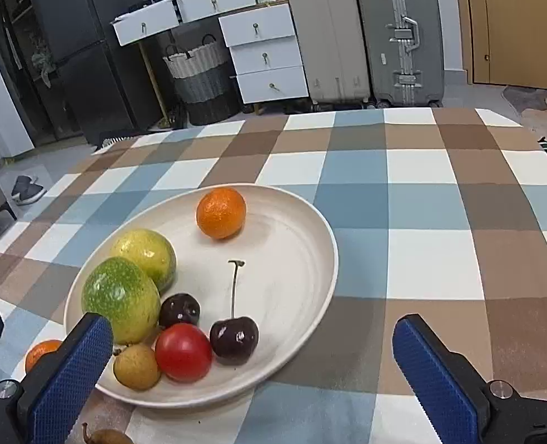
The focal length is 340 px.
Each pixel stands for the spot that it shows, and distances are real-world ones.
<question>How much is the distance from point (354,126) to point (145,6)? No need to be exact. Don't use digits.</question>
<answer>One hundred sixty-seven centimetres</answer>
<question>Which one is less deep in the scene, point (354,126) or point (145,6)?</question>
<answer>Point (354,126)</answer>
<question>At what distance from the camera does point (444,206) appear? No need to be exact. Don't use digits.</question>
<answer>Twenty-five centimetres</answer>
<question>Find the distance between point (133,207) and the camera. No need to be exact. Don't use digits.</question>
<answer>Thirty-six centimetres</answer>
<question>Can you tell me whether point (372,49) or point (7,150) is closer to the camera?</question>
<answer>Point (372,49)</answer>
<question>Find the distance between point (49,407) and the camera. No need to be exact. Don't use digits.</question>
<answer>Six centimetres</answer>
